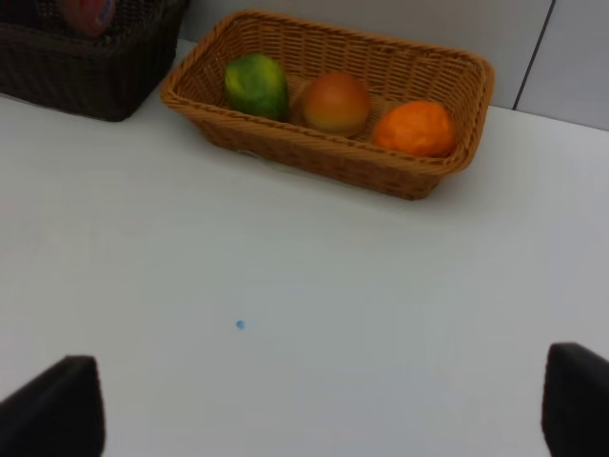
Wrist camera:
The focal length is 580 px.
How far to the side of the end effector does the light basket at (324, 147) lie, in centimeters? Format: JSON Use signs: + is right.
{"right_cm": 2.3}

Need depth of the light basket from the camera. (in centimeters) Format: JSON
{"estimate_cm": 49.1}

